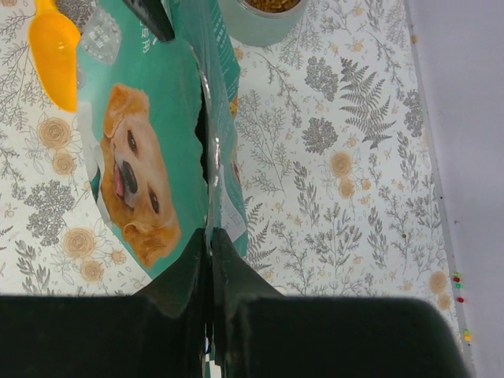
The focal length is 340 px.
Query: how far ahead along the gripper direction is the scoop at [53, 29]
(a) 15.5 cm
(b) 33.2 cm
Result: b
Query: Side of the scoop at [53, 29] with respect to the end effector: left or right?
(a) left
(b) right
Result: a
